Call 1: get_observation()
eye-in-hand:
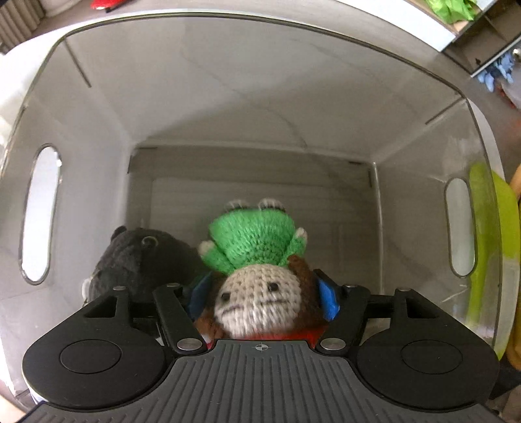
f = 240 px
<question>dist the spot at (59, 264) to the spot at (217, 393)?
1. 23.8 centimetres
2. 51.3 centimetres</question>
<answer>1. 23.8 centimetres</answer>
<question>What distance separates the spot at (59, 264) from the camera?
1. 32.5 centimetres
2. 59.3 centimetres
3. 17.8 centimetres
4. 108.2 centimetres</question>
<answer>3. 17.8 centimetres</answer>
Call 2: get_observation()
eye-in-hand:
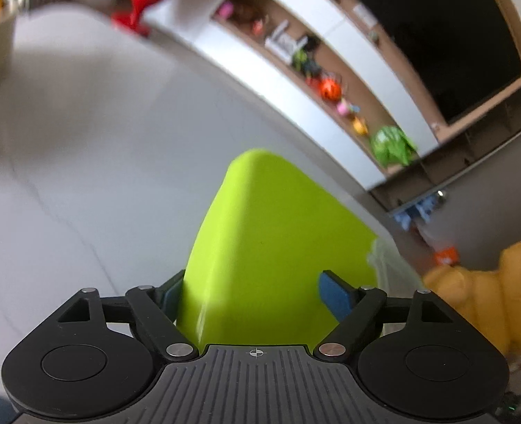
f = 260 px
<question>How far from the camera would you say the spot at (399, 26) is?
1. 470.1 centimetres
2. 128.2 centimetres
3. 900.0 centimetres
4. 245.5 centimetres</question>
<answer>2. 128.2 centimetres</answer>
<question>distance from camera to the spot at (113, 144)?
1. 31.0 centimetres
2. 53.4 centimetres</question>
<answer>1. 31.0 centimetres</answer>
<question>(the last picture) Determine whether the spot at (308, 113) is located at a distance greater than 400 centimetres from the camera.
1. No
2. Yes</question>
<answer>1. No</answer>
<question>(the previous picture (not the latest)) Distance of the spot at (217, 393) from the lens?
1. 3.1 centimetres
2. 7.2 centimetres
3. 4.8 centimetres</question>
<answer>3. 4.8 centimetres</answer>
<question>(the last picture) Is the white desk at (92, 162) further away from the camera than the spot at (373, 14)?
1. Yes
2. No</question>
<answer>2. No</answer>
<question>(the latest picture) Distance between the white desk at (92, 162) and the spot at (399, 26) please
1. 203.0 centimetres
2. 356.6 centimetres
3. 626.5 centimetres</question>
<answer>1. 203.0 centimetres</answer>
